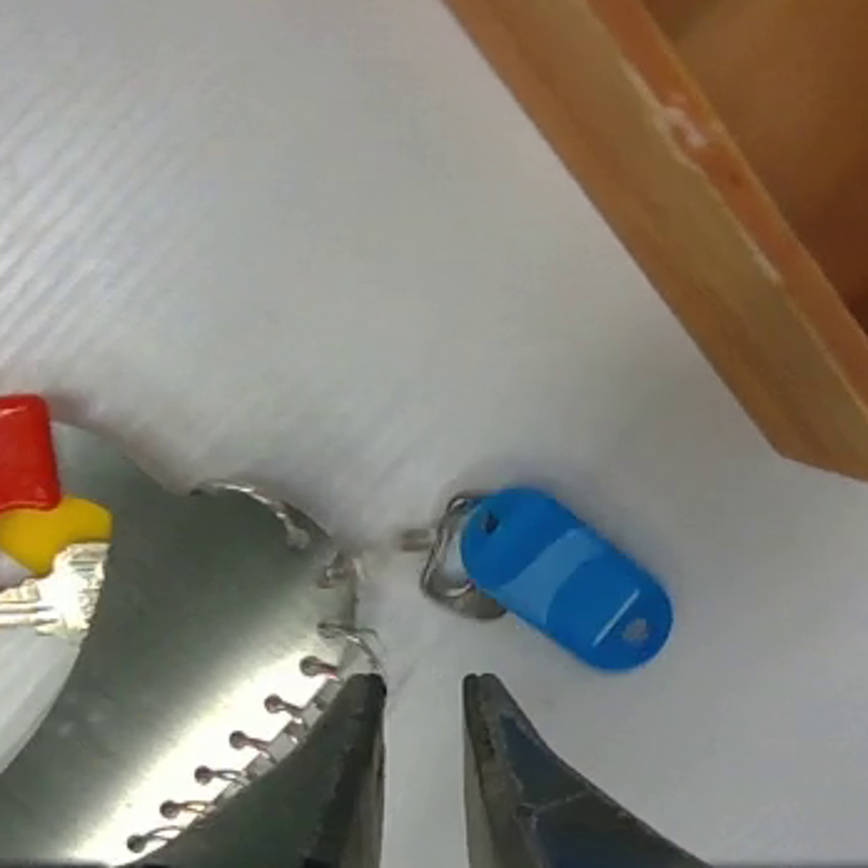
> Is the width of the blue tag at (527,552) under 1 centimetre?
no
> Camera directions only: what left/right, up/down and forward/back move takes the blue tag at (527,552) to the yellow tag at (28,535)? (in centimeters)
left: 9.1 centimetres, up: 0.3 centimetres and back: 0.8 centimetres
